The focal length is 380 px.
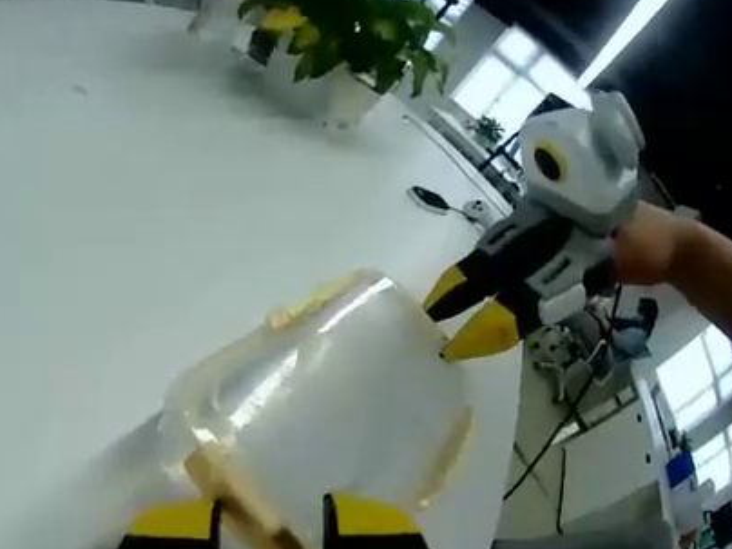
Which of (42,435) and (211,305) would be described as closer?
(42,435)

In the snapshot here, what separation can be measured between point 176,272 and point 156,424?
10.9 cm

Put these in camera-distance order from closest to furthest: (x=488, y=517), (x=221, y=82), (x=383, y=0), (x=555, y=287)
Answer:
(x=555, y=287) → (x=488, y=517) → (x=383, y=0) → (x=221, y=82)

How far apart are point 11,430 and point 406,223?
1.717ft

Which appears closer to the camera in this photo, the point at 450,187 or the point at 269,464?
the point at 269,464

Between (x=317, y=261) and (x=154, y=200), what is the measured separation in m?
0.153

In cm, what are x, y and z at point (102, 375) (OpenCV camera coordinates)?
(-13.2, 5.0, 15.5)

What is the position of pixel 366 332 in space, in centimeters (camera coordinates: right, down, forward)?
(0.1, 2.9, 19.3)

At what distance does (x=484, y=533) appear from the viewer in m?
0.265

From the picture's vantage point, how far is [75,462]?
119 millimetres

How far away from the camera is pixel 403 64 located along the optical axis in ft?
1.818

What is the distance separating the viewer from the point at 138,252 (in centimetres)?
22.2

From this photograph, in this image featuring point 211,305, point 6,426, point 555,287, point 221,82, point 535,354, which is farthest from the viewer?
point 535,354

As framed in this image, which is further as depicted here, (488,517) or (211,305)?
(488,517)

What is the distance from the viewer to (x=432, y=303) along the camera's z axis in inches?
10.57

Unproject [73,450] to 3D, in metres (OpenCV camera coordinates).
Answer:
(-0.129, 0.078, 0.122)

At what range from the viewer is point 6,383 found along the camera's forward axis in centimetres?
11.5

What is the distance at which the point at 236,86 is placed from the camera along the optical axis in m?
0.548

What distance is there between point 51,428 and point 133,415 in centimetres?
4.4

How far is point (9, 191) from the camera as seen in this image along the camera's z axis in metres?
0.175

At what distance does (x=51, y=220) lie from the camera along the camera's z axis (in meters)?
0.188

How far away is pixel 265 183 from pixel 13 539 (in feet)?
1.210

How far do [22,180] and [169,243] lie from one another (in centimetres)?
12.9
